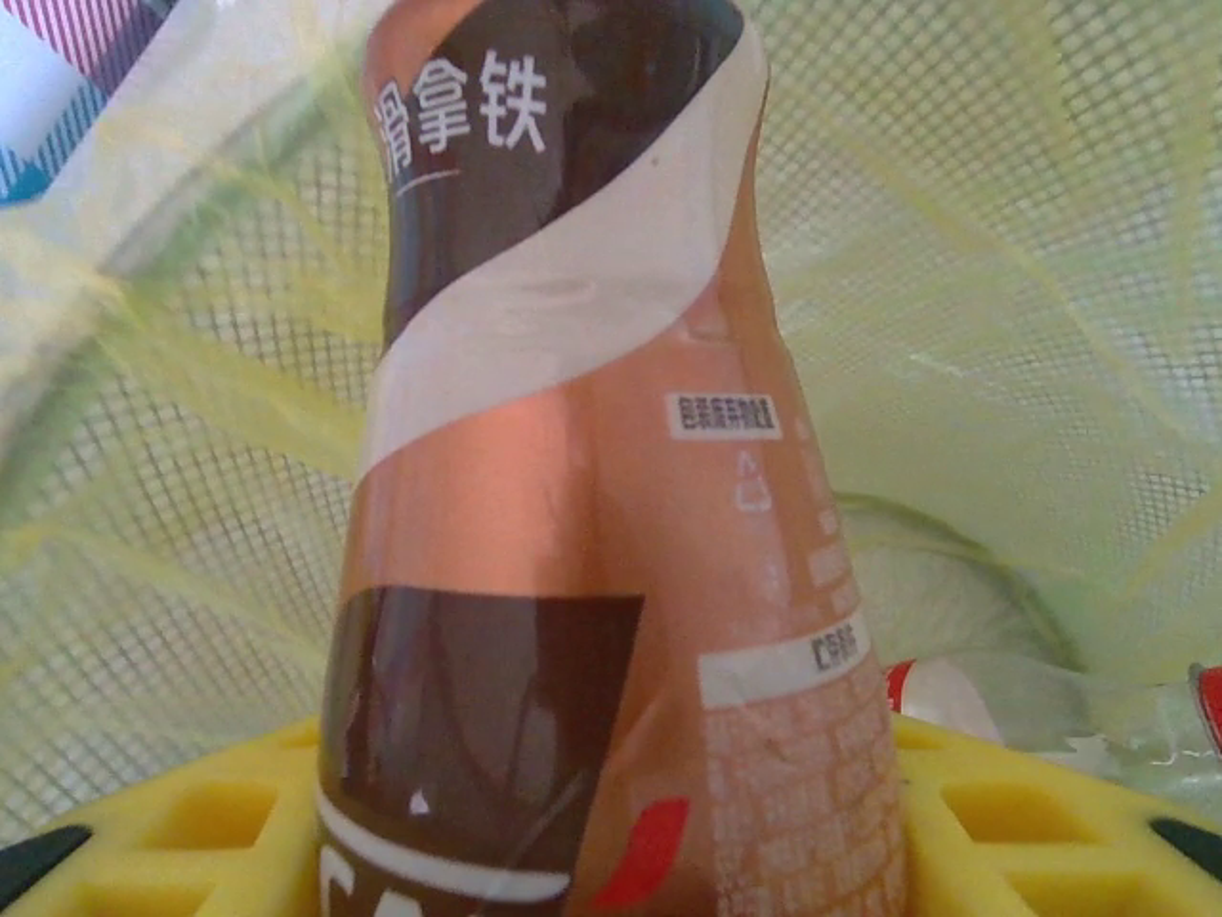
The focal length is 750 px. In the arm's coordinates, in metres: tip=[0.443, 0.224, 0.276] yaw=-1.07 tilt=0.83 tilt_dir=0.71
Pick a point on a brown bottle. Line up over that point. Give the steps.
Brown bottle: pixel (608, 698)
Spot straight below the gripper: (614, 744)
Offset right in the picture ≈ 0.009 m
Offset up in the picture ≈ 0.004 m
Picture right, in the arm's axes = (cos(yaw), sin(yaw)) = (cos(-1.07), sin(-1.07)) = (0.480, -0.877)
Picture up, in the arm's axes = (-sin(yaw), cos(yaw)) = (0.877, 0.480)
Move = offset right * picture right + offset up * picture up = 0.009 * (0.480, -0.877) + 0.004 * (0.877, 0.480) = (0.008, -0.006) m
Target = tip + move = (0.443, 0.224) + (0.008, -0.006) = (0.451, 0.218) m
Length of the move = sqrt(0.008^2 + (-0.006)^2) = 0.010 m
Lined up to begin with (within 0.02 m)? 0.010 < 0.02, so yes
